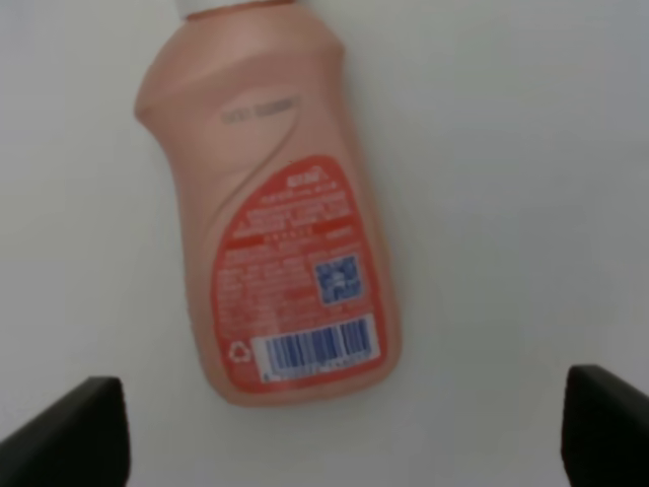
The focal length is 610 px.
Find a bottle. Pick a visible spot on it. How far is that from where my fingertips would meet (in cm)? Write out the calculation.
Where the fingertips would meet: at (346, 404), depth ≈ 12.0 cm
Bottle: at (279, 233), depth ≈ 14.8 cm
Ahead = object depth − fingertip depth = 14.8 − 12.0 = 2.8 cm
Right of the fingertips ≈ -1.5 cm
Down from the fingertips ≈ -3.4 cm
Total distance = √(ahead² + right² + down²) = √(2.8² + (-1.5)² + (-3.4)²) = 4.7 cm
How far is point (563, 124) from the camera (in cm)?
17.0
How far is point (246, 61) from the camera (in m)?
0.144
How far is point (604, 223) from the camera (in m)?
0.178
